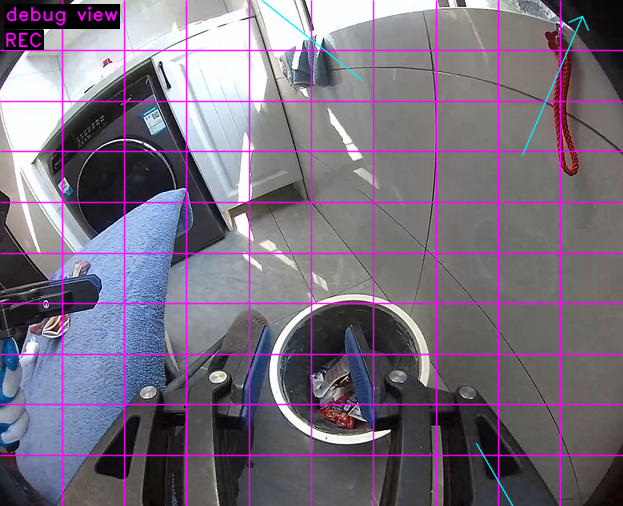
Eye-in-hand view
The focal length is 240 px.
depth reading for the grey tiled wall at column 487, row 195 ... 21.0 centimeters
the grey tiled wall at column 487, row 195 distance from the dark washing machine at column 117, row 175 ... 108.2 centimeters
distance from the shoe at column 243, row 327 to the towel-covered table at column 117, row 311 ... 43.3 centimeters
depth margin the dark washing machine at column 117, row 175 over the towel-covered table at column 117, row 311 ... 43.1 centimeters
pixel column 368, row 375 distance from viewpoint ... 8.0 centimeters
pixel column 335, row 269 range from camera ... 82.5 centimeters
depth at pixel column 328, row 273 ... 82.1 centimeters
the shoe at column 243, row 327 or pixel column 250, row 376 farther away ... The shoe at column 243, row 327
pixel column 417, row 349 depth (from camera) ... 33.4 centimeters
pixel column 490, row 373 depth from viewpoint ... 30.0 centimeters
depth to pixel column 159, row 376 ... 19.5 centimeters
